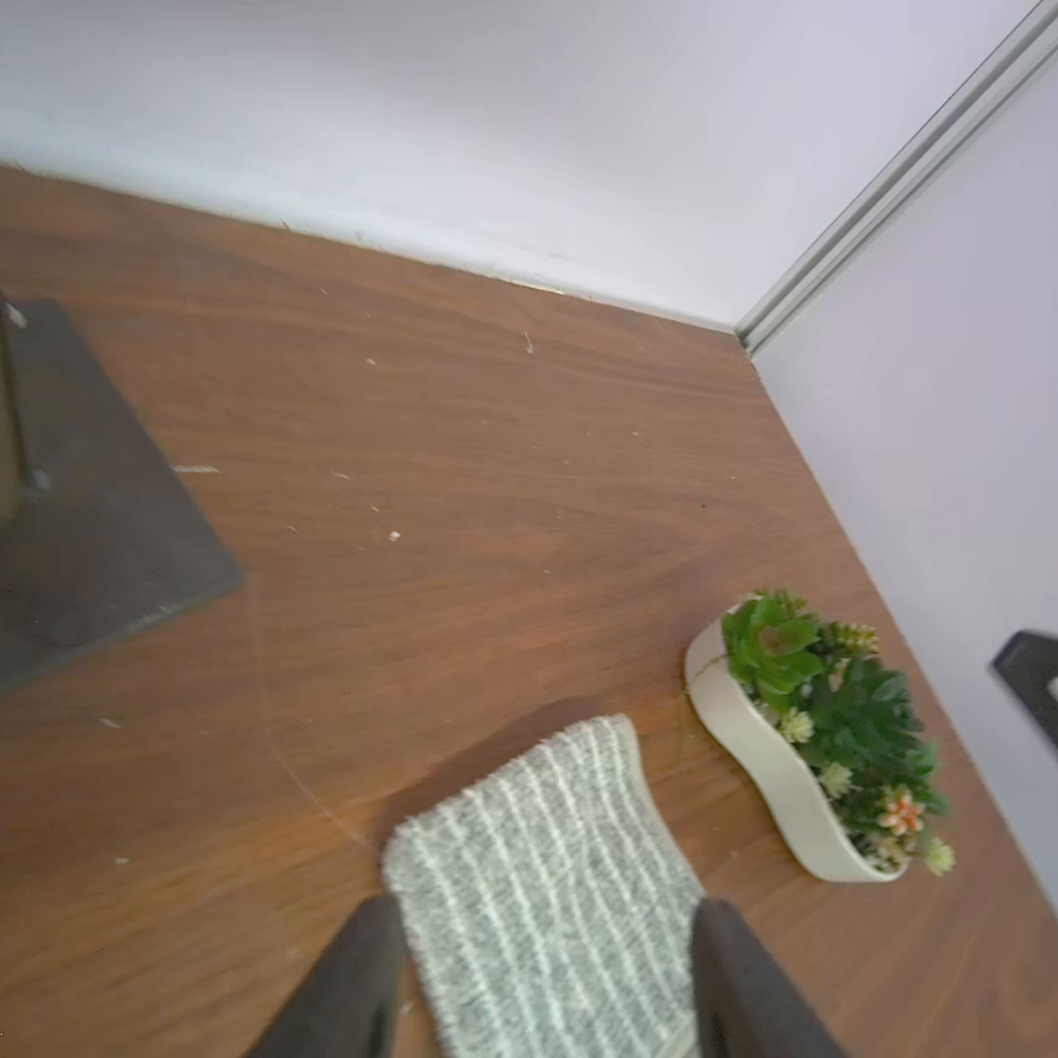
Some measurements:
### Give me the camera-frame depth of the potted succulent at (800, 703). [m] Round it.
0.32 m.

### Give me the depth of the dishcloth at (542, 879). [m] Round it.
0.26 m.

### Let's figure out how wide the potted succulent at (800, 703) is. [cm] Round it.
9 cm.

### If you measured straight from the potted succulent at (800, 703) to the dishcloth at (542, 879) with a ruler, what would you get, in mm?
164 mm.

